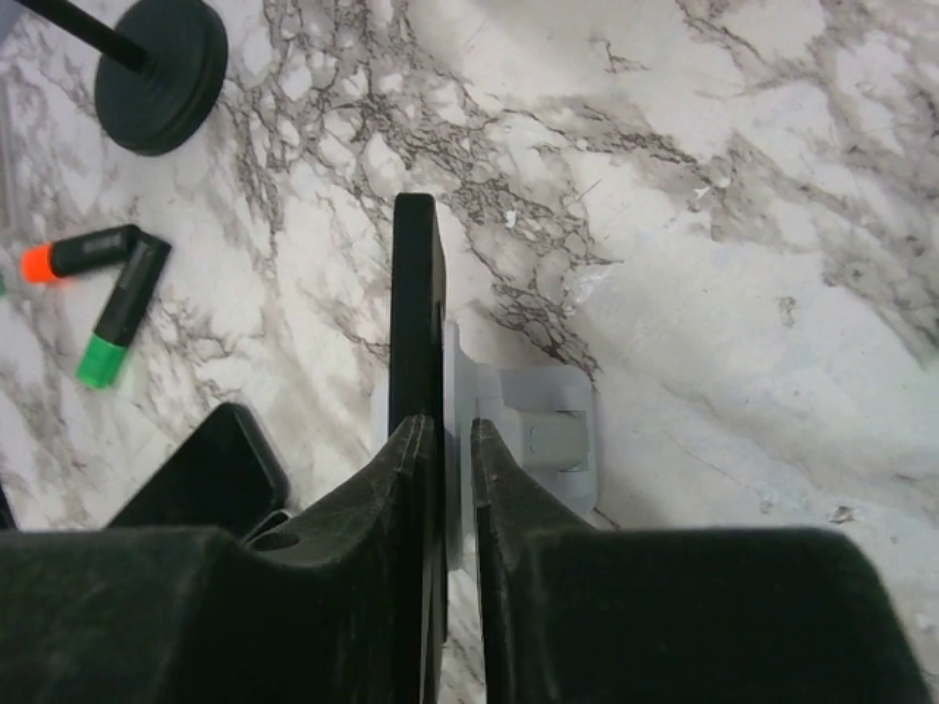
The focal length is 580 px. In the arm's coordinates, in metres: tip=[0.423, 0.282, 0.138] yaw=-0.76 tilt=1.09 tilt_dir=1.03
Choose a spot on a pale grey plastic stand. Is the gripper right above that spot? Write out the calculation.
Pale grey plastic stand: at (555, 439)
Going straight down, the gripper lands at: (451, 431)
Offset right in the picture ≈ 0.008 m
Offset up in the picture ≈ -0.002 m
Picture right, in the arm's axes = (cos(yaw), sin(yaw)) = (cos(-0.76), sin(-0.76)) = (0.725, -0.689)
Picture up, in the arm's axes = (-sin(yaw), cos(yaw)) = (0.689, 0.725)
Move = offset right × picture right + offset up × picture up = 0.008 × (0.725, -0.689) + (-0.002) × (0.689, 0.725) = (0.004, -0.007) m
Target = tip + move = (0.423, 0.282) + (0.004, -0.007) = (0.427, 0.275) m
Distance to move = √(0.004² + (-0.007)²) = 0.008 m
Lined up (within 0.02 m)? 0.008 < 0.02, so yes
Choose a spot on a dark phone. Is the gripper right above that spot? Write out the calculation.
Dark phone: at (223, 480)
Going straight down, the gripper lands at: (451, 431)
Offset right in the picture ≈ -0.193 m
Offset up in the picture ≈ -0.019 m
Picture right, in the arm's axes = (cos(yaw), sin(yaw)) = (cos(-0.76), sin(-0.76)) = (0.725, -0.689)
Picture up, in the arm's axes = (-sin(yaw), cos(yaw)) = (0.689, 0.725)
Move = offset right × picture right + offset up × picture up = -0.193 × (0.725, -0.689) + (-0.019) × (0.689, 0.725) = (-0.153, 0.119) m
Target = tip + move = (0.423, 0.282) + (-0.153, 0.119) = (0.270, 0.401) m
Distance to move = √((-0.153)² + 0.119²) = 0.194 m
Lined up (within 0.02 m)? 0.194 ≥ 0.02, so no
